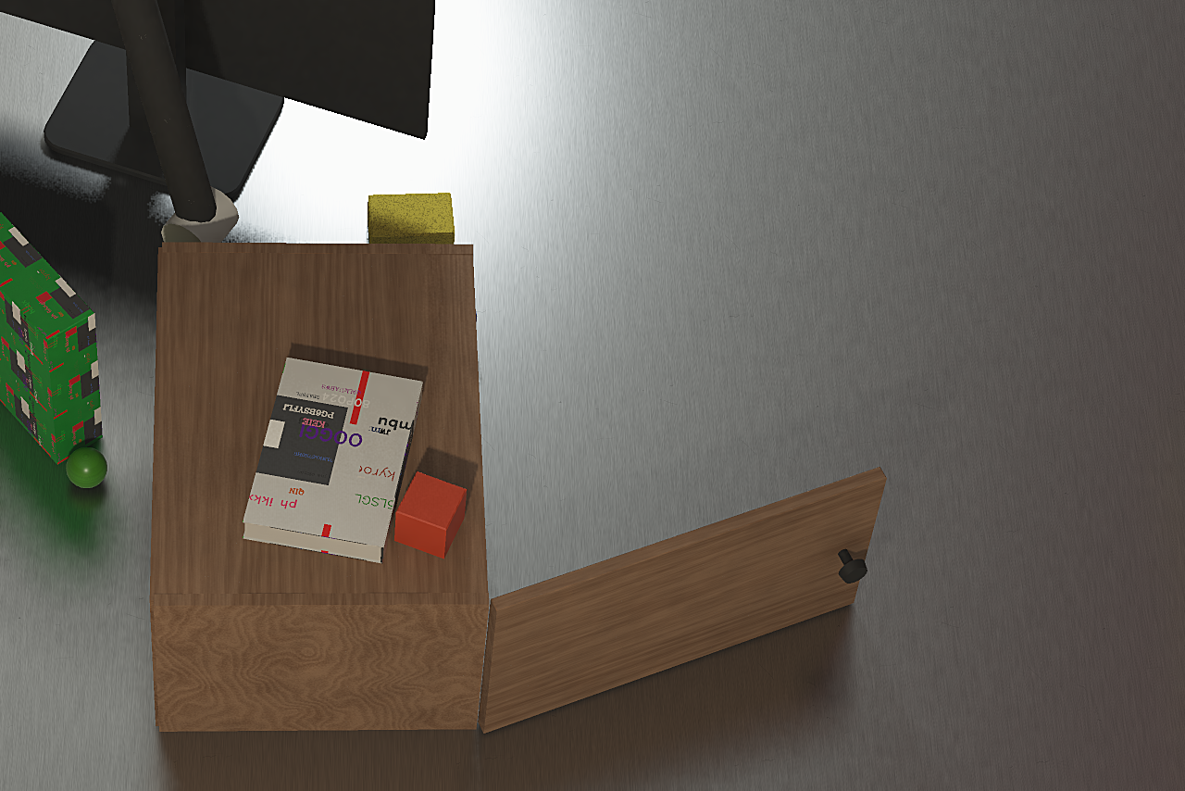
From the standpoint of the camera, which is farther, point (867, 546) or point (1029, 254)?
point (1029, 254)

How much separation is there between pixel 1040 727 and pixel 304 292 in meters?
0.812

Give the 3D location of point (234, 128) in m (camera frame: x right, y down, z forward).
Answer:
(-0.377, -0.281, 3.570)

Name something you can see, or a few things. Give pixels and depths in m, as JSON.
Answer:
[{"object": "sponge", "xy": [410, 219], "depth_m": 3.482}, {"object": "ball", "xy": [86, 467], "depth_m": 3.272}]

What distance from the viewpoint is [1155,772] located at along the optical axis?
3211 millimetres

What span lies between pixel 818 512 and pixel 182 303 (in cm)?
62.5

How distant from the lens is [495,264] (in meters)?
3.504

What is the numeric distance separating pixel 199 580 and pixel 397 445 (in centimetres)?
21.9

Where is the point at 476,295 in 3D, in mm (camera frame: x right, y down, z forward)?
(-119, -103, 3479)

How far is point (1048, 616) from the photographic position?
3304 mm

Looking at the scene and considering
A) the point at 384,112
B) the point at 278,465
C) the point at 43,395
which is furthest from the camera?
the point at 384,112

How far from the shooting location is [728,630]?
3.222 m

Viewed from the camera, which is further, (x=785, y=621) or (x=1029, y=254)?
(x=1029, y=254)

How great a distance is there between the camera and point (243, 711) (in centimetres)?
312.9

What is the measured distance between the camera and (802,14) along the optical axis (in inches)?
147.39

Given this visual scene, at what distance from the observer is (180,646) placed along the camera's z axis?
303.1cm

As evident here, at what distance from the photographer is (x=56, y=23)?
11.510ft

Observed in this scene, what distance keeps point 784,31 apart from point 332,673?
1019 millimetres
